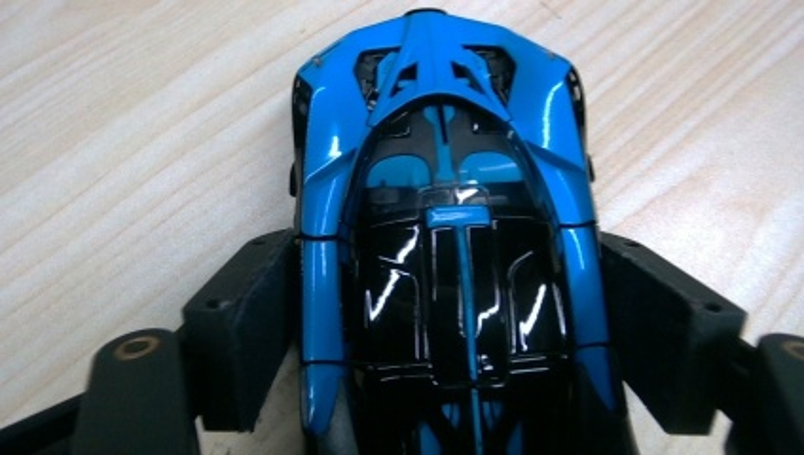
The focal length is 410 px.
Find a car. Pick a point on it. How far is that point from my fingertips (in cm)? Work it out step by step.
Where the fingertips would meet: at (437, 255), depth ≈ 11.4 cm
Car: at (459, 364), depth ≈ 7.0 cm
Forward = object depth − fingertip depth = 7.0 − 11.4 = -4.4 cm
Right of the fingertips ≈ 0.0 cm
Down from the fingertips ≈ 1.6 cm
Total distance = √(forward² + right² + down²) = √((-4.4)² + 0.0² + 1.6²) = 4.7 cm
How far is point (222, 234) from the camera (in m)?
0.113
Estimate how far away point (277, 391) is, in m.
0.093
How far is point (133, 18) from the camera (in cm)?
12.9
